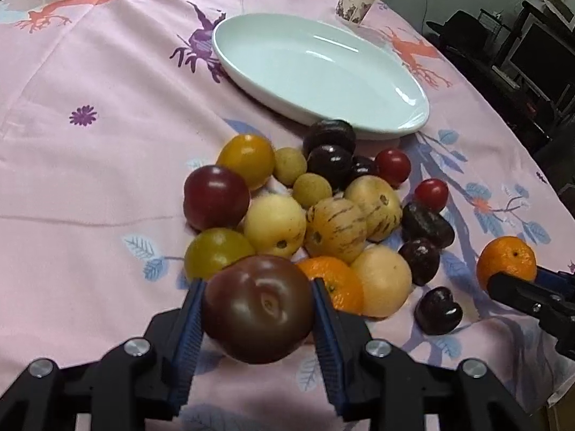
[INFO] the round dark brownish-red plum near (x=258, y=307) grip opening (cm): 3.6
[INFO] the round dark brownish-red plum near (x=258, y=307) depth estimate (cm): 9.7
